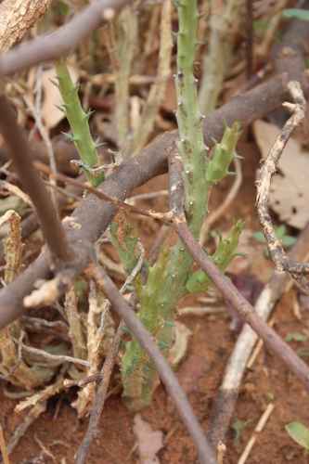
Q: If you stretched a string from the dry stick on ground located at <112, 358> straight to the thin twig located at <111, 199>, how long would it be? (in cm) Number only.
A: 12.0
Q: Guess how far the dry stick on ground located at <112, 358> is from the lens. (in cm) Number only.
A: 46.9
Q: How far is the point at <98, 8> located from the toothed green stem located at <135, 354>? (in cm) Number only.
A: 23.9
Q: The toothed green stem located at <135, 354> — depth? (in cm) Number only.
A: 47.8
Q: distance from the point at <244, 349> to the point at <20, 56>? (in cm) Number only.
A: 36.4
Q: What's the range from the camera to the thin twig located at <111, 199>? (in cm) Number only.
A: 41.0
